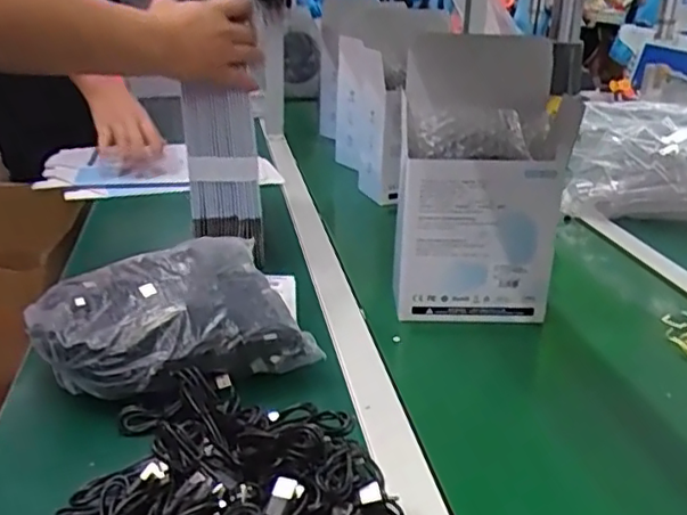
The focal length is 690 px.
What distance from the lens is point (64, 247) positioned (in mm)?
1165

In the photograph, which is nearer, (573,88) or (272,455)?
(272,455)

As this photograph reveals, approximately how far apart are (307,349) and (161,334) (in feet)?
0.438

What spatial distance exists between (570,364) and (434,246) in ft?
0.696

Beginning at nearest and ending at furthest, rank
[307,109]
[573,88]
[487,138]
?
[487,138]
[307,109]
[573,88]

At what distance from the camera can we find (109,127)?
1.212m

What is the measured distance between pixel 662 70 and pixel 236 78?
1864 mm

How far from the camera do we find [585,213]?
114.3cm

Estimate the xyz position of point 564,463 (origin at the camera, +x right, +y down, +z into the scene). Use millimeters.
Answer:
(263, 245, 825)

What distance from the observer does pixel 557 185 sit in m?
0.725

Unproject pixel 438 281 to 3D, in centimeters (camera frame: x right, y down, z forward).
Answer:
(10.4, 2.7, 75.8)

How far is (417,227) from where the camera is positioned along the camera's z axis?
2.407ft

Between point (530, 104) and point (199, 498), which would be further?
point (530, 104)

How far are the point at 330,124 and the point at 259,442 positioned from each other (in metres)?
1.262

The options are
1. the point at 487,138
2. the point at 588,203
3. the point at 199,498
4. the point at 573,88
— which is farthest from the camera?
the point at 573,88

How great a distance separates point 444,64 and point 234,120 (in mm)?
275

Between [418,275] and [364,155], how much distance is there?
0.563 meters

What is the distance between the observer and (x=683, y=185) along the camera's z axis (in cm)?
105.2

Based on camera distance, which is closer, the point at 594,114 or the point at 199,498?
the point at 199,498

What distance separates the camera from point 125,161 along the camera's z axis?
4.250 ft

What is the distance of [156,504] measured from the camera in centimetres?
44.7

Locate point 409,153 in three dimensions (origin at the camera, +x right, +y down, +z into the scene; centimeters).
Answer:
(6.8, -10.8, 71.6)

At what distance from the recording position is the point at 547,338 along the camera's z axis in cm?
78.3
